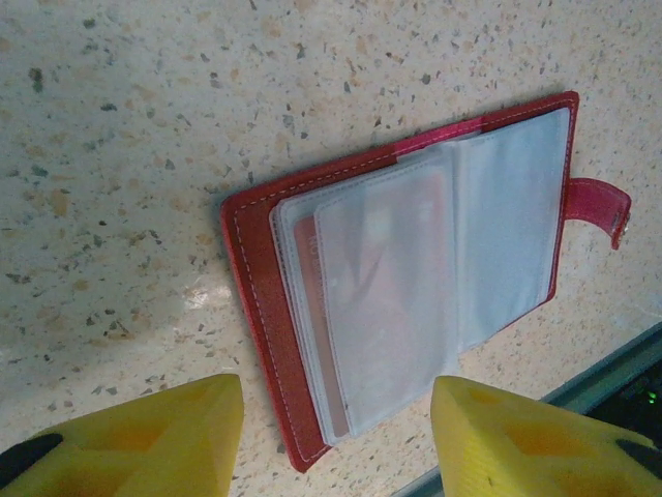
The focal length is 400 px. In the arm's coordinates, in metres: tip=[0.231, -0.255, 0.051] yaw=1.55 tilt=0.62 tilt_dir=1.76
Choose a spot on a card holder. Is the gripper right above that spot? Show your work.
Card holder: at (413, 268)
Where the gripper would land: (272, 331)
Gap right in the image ~ 0.051 m
Gap up in the image ~ 0.010 m
Image right, in the arm's axes = (cos(yaw), sin(yaw)) = (cos(1.55), sin(1.55)) = (0.021, 1.000)
Image up, in the arm's axes = (-sin(yaw), cos(yaw)) = (-1.000, 0.021)
Move = gap right * image right + gap up * image up = 0.051 * (0.021, 1.000) + 0.010 * (-1.000, 0.021) = (-0.009, 0.051) m
Target = tip + move = (0.231, -0.255) + (-0.009, 0.051) = (0.222, -0.204) m
Distance to move = sqrt((-0.009)**2 + 0.051**2) = 0.052 m
Lined up (within 0.02 m)? 0.052 >= 0.02, so no
